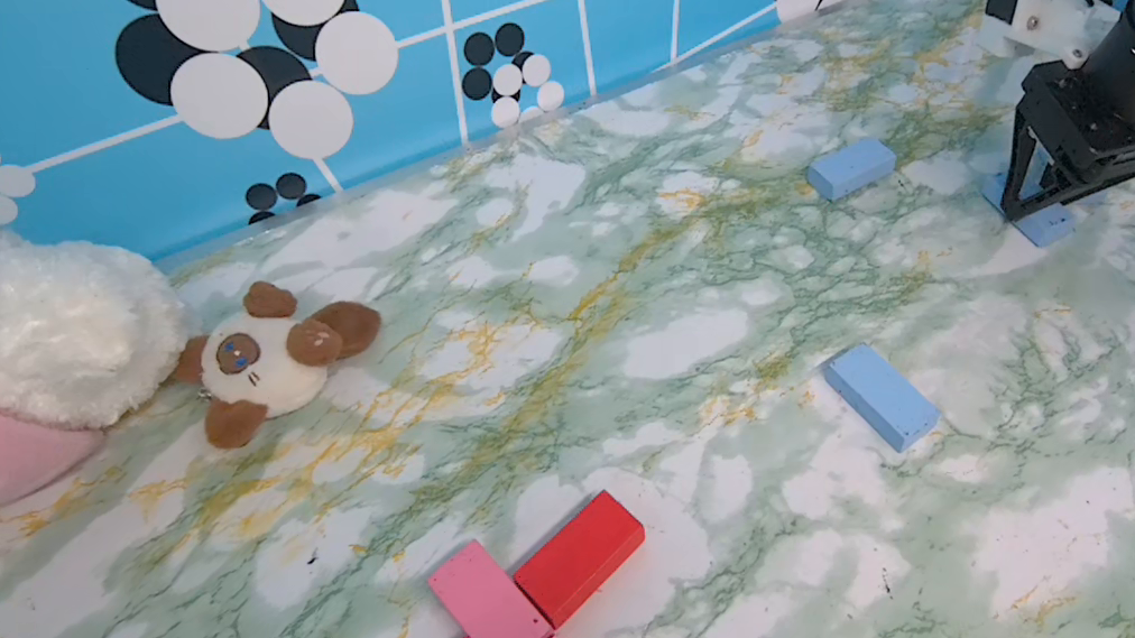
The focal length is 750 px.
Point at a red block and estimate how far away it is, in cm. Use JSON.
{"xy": [605, 532], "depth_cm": 37.7}
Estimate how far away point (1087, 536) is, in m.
0.387
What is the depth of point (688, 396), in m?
0.443
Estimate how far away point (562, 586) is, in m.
0.360
